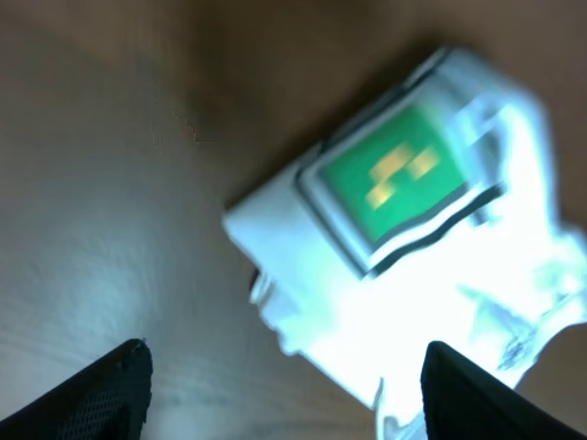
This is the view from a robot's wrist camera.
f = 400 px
The scene depth at the spot at (146,207) is 23.3 cm.
For the spot at (265,95) versus the spot at (486,340), closer to the camera is the spot at (265,95).
The distance from the camera to the spot at (396,295) is 24.8 cm.
The spot at (88,361) sits 24.2 cm from the camera.
Measured in 3D, the distance from the shirt located at (423,232) to the spot at (396,295) is 4.8 cm.
Measured in 3D, the distance from the spot at (478,186) to the spot at (88,361) is 25.5 cm.
